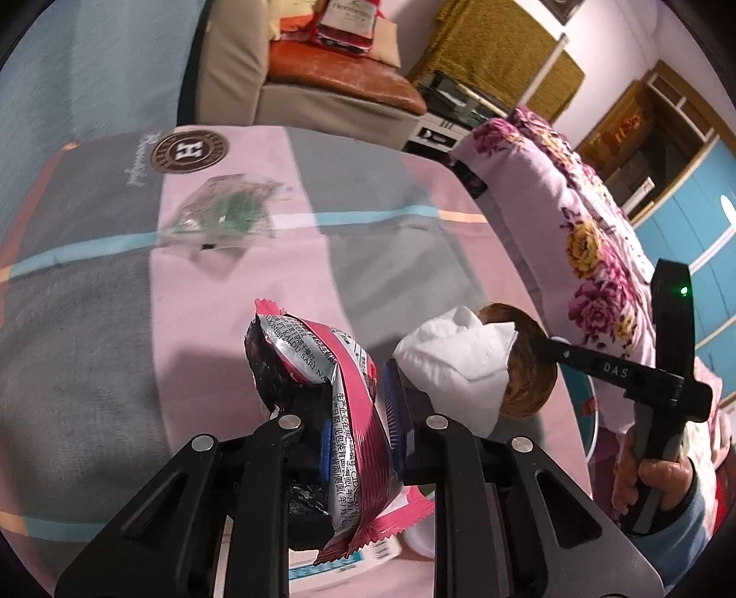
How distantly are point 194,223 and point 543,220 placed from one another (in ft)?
2.15

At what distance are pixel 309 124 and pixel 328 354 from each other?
3.472 ft

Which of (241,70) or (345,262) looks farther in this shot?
(241,70)

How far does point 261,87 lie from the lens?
71.0 cm

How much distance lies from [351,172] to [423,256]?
0.12 meters

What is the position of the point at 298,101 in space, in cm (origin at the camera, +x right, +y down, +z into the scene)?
(-21.5, -69.4, 79.6)

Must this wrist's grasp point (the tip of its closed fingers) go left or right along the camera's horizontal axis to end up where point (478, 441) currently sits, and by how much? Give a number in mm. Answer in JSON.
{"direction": "right", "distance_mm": 35}

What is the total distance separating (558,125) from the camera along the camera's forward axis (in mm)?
1774

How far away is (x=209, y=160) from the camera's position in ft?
0.73

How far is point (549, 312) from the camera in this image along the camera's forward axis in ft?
1.67

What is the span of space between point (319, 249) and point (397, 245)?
75 mm

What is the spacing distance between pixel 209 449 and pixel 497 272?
1.071 feet

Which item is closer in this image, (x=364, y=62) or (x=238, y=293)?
(x=238, y=293)

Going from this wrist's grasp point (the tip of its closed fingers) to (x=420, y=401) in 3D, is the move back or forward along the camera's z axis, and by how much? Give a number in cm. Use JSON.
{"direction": "back", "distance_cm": 4.3}

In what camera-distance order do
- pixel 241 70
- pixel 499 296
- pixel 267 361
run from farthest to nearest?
pixel 241 70 → pixel 499 296 → pixel 267 361

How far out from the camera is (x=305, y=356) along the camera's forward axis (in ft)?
0.32

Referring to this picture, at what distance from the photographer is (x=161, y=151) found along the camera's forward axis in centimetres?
20.5

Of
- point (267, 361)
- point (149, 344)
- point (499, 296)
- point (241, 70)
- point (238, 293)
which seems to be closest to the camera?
point (267, 361)

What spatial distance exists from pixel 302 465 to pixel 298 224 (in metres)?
0.20

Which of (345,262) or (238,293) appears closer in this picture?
(238,293)

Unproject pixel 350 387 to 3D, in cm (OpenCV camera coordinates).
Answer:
(-0.3, 3.0, 9.3)

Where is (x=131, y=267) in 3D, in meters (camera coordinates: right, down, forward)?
(-0.155, -0.022, 0.145)

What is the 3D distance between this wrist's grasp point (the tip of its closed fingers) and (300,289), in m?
0.09

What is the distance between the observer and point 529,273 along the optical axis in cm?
57.5

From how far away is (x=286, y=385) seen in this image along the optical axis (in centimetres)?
9.8

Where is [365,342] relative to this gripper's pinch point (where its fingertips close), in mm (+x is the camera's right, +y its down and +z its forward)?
(4, -5, 66)

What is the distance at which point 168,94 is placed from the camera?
450mm
